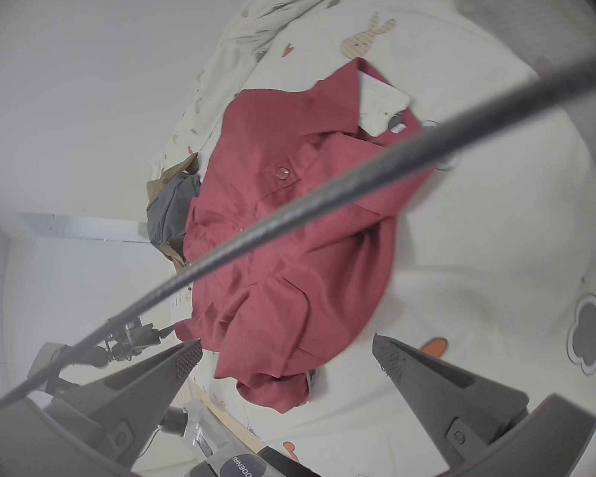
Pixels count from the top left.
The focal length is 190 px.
In terms of distance from the camera, does pixel (237, 218) exceed pixel (444, 253)?
=> yes
Estimate depth: pixel (138, 144).
=> It's roughly 970 mm from the lens.
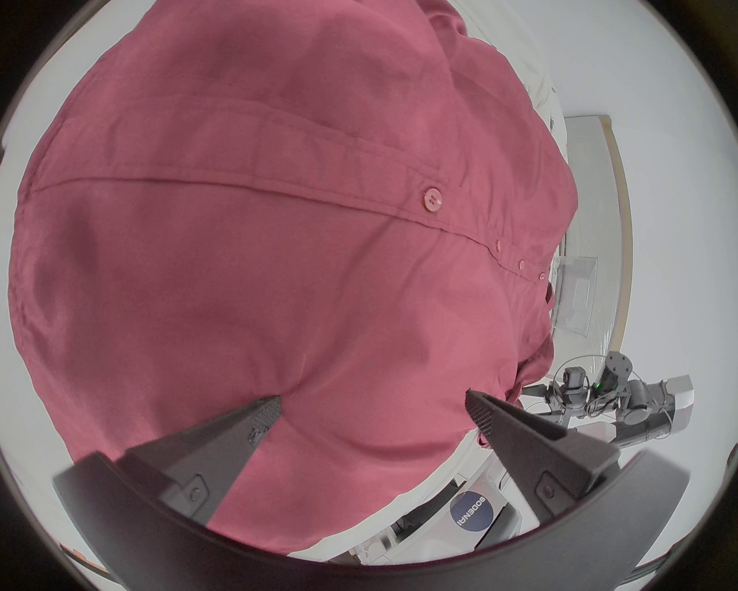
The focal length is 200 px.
In terms of distance from the camera, does pixel (250, 169) exceed pixel (277, 356)?
=> no
Estimate depth: pixel (302, 332).
=> It's roughly 75 mm from the lens.
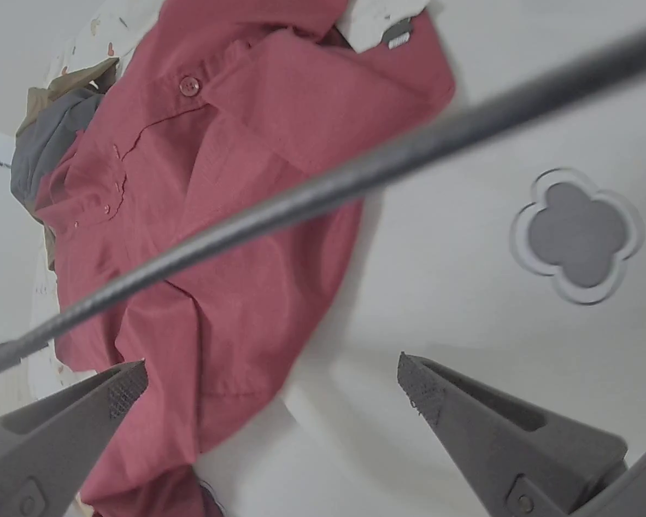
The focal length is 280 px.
In terms of distance from the camera, does pixel (158, 176) exceed pixel (379, 16)?
=> yes
Estimate depth: pixel (210, 412).
=> It's roughly 111 mm from the lens.
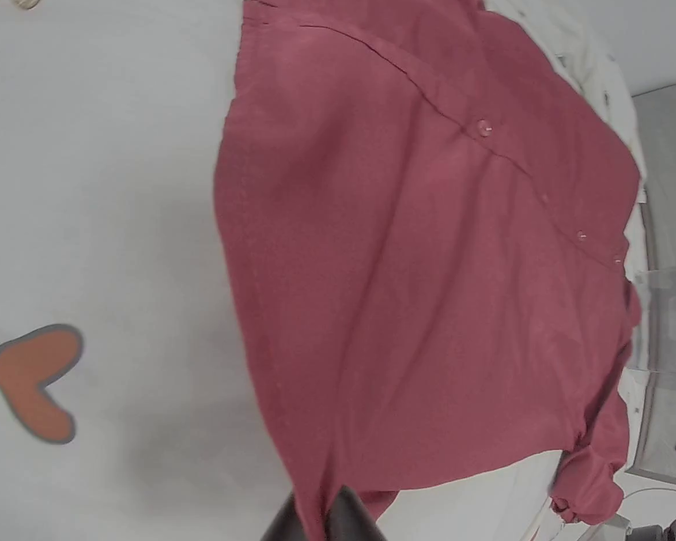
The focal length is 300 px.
In terms of distance from the camera, does pixel (236, 445) exceed pixel (393, 475)?
=> no
Estimate depth: pixel (291, 212).
=> It's roughly 116 mm from the lens.
